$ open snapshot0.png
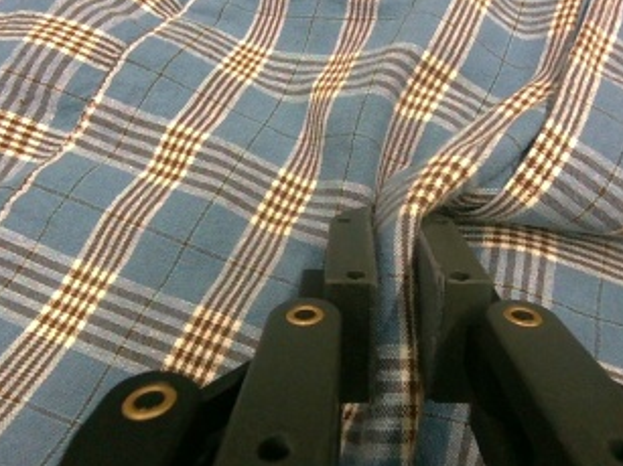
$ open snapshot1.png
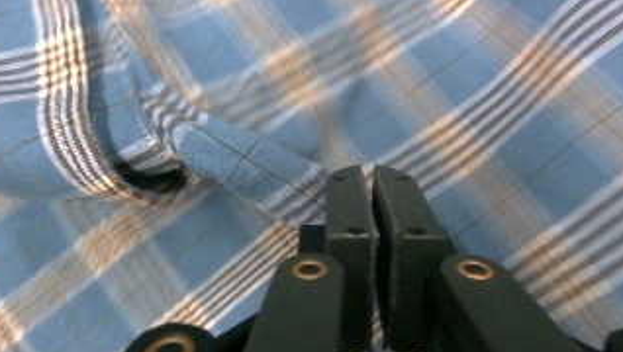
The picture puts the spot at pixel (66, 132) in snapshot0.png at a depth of 18 centimetres.
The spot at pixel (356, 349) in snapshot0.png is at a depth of 8 centimetres.
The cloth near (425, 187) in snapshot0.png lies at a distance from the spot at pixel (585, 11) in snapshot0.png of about 11 centimetres.
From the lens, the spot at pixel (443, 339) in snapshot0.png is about 8 centimetres away.
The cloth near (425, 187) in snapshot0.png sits 10 centimetres from the camera.
